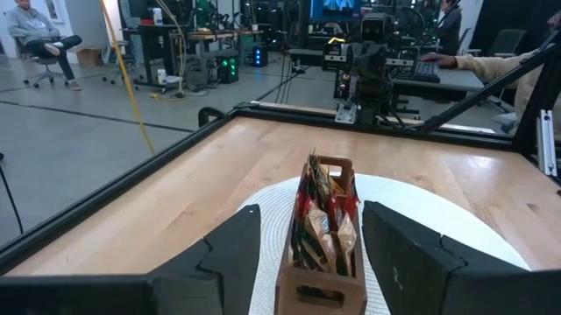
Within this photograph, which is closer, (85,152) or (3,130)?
(85,152)

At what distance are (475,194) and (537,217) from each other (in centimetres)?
8.4

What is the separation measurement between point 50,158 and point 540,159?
2.99 m

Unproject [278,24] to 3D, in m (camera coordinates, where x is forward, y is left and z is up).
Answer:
(4.693, 0.076, 2.250)

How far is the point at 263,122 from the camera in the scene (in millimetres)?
774

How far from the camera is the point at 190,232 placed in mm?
373

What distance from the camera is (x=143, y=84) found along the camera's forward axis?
4478 millimetres

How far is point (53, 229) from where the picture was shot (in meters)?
0.35

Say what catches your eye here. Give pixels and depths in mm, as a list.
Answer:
- white plate [421,210]: 429 mm
- wooden tray [317,284]: 237 mm

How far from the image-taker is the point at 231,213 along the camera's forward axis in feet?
1.35

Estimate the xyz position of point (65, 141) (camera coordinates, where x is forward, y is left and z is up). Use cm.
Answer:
(262.0, 202.9, 17.8)

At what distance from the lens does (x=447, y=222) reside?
40.3cm

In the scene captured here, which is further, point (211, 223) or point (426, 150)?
point (426, 150)

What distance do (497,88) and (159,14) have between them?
447.4 cm

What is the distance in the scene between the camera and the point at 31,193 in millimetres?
1861

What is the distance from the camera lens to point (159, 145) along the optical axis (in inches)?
103.04

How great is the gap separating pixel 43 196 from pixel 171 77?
2904 mm

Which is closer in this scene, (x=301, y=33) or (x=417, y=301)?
(x=417, y=301)
